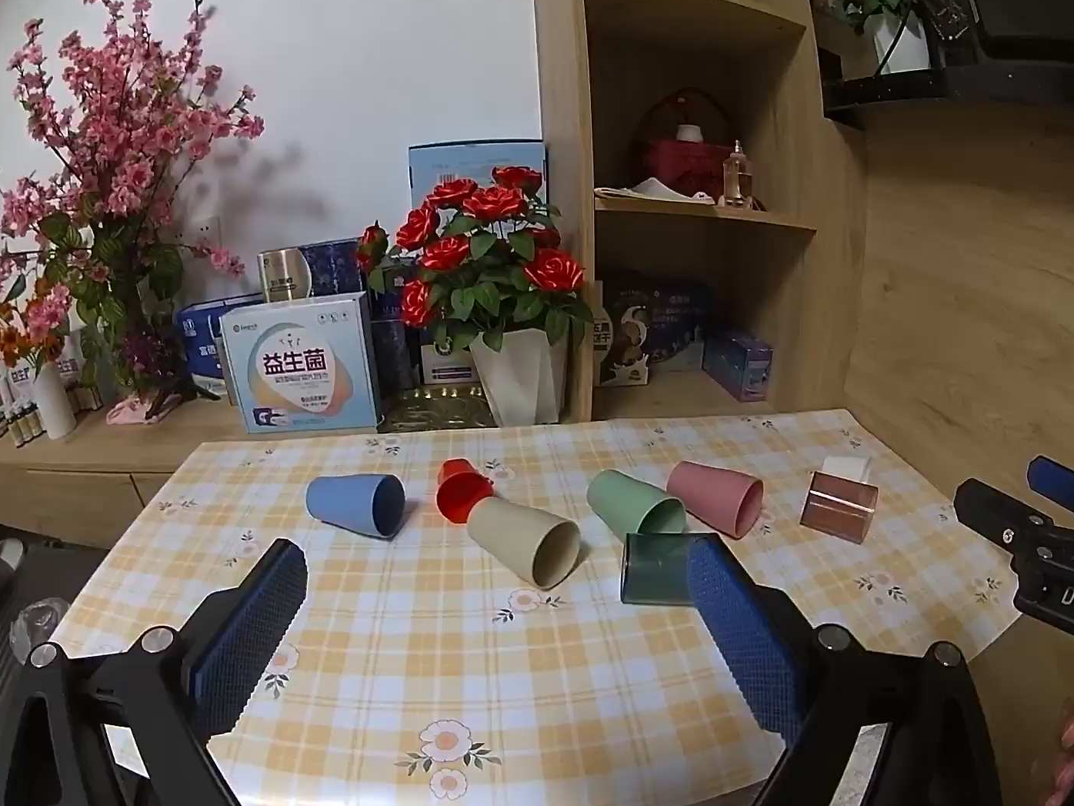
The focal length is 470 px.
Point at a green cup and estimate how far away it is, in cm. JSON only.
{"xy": [632, 505], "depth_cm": 46.0}
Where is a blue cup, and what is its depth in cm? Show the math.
Location: (366, 502)
Endpoints: (355, 474), (355, 532)
Size in pixels = 532 - 474 = 58 px
Actual size ≈ 6.4 cm
Distance from the camera = focal length × actual size / size in pixels = 470 × 6.4 / 58 = 51.9 cm
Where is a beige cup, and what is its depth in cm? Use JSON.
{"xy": [537, 543], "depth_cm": 41.7}
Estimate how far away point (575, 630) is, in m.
0.387
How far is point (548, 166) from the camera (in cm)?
83.4
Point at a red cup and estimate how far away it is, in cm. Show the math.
Location: (460, 488)
Endpoints: (438, 509), (476, 471)
Size in pixels = √((476 - 438)² + (509 - 471)²) = 54 px
Actual size ≈ 6.3 cm
Distance from the camera = focal length × actual size / size in pixels = 470 × 6.3 / 54 = 54.8 cm
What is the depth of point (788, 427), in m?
0.709
